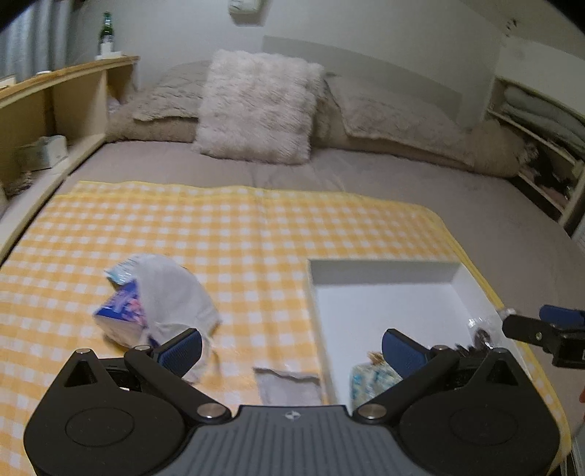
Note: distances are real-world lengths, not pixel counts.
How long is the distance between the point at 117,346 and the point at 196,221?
0.972 ft

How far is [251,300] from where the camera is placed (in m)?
0.394

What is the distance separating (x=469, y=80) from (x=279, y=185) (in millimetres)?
1463

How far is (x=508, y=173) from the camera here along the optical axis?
3.613 feet

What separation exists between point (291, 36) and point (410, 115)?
634 mm

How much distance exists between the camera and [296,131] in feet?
2.406

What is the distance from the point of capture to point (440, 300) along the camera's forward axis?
17.45 inches

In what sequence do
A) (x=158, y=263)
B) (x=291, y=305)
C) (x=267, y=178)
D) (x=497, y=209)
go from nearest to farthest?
(x=158, y=263)
(x=291, y=305)
(x=267, y=178)
(x=497, y=209)

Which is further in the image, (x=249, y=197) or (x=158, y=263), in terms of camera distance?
(x=249, y=197)

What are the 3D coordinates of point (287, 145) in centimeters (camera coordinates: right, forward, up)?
(-1.4, 73.8, 35.1)

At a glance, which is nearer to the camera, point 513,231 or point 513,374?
point 513,374

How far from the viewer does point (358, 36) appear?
907mm

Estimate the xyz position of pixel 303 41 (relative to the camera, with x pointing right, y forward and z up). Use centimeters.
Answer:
(5.2, 91.1, 100.9)

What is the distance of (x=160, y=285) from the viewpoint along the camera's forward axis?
11.22 inches

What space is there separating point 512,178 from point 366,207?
1245 mm

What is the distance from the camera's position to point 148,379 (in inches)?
2.81

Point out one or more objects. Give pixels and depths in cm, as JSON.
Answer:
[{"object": "yellow checked cloth", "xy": [238, 234], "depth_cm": 50.1}, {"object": "grey bed", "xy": [366, 176], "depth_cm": 80.0}, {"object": "white face mask", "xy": [176, 297], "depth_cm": 30.1}, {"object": "fluffy pillow", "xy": [256, 110], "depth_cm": 68.9}, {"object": "flat grey packet", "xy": [289, 385], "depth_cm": 28.3}, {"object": "blue printed packet", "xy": [122, 311], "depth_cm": 25.5}]

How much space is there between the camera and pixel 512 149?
107.0 cm
